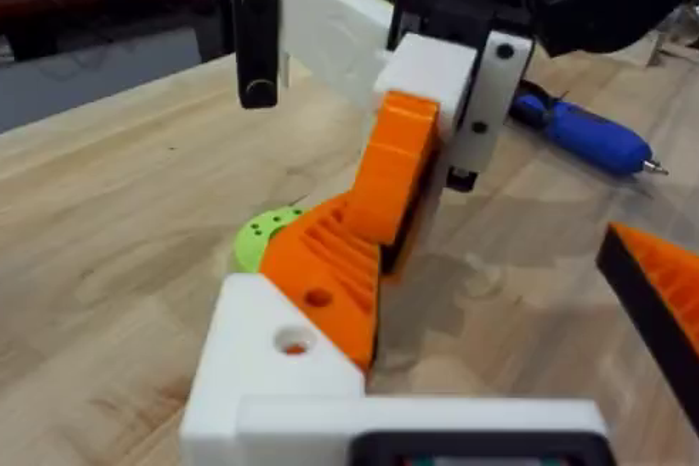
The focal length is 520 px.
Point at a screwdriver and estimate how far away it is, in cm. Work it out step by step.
Location: (591, 137)
Opposite edges: (580, 156), (600, 117)
Size in pixels = sqrt((600 - 580)^2 + (156 - 117)^2) = 44 px
True size ≈ 4.4 cm
Depth = focal length * true size / size in pixels = 520 * 4.4 / 44 = 52.0 cm
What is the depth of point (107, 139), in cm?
54.7
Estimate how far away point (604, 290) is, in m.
0.402
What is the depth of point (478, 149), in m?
0.250
